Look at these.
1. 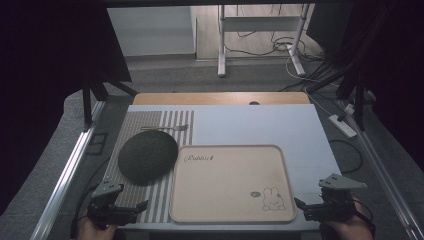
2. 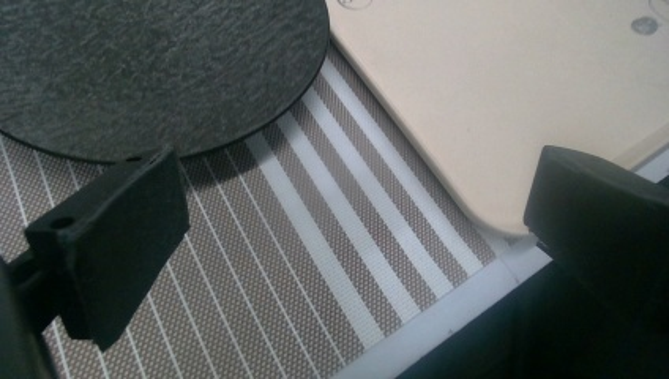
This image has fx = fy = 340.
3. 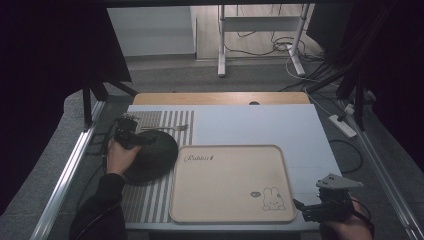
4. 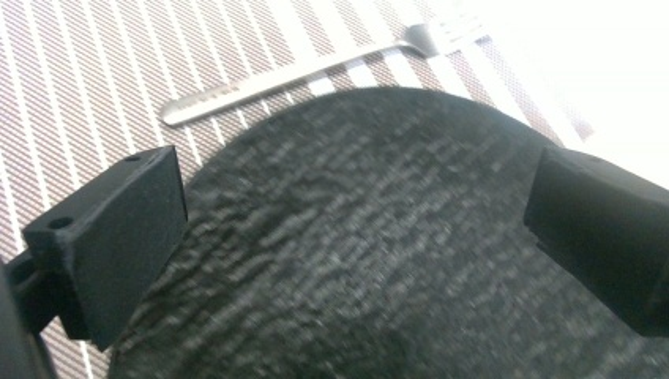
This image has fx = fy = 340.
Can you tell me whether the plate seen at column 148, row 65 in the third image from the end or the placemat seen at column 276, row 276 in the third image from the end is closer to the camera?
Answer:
The placemat.
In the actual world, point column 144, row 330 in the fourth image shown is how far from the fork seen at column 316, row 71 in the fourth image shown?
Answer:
139 mm.
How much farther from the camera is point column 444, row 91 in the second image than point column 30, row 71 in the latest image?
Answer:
71 mm.
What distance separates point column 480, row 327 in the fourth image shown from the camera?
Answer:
137 mm.
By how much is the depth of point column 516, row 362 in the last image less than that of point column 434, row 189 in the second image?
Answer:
69 mm.
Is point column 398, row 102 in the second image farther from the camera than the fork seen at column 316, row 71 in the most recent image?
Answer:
Yes.
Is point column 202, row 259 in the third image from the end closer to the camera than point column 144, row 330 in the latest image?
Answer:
No.
